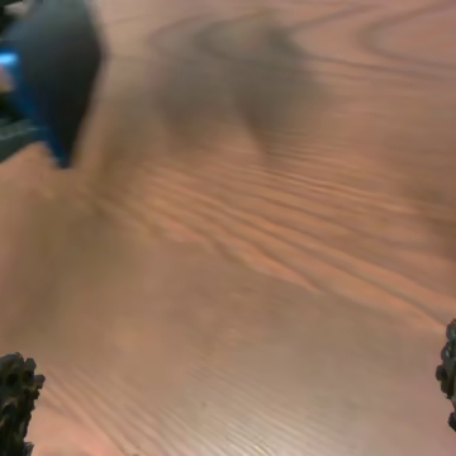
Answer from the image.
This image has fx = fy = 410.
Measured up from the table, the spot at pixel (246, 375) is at 0.000 m.
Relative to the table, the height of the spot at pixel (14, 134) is 0.167 m.
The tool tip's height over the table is 0.212 m.
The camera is 0.302 m above the table.
